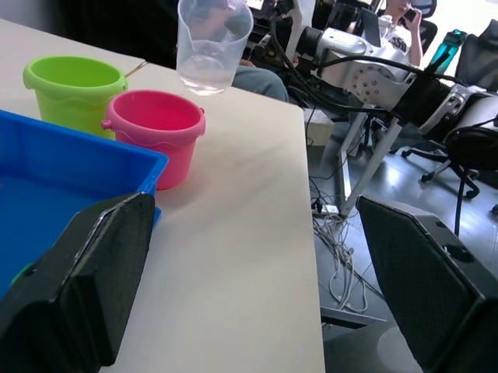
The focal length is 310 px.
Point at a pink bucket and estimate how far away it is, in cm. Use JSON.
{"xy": [158, 120], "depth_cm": 37.4}
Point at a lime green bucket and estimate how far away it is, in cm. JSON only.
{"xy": [78, 102], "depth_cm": 33.5}
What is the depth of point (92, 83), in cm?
39.9
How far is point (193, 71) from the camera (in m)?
0.38
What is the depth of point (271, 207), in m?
0.38
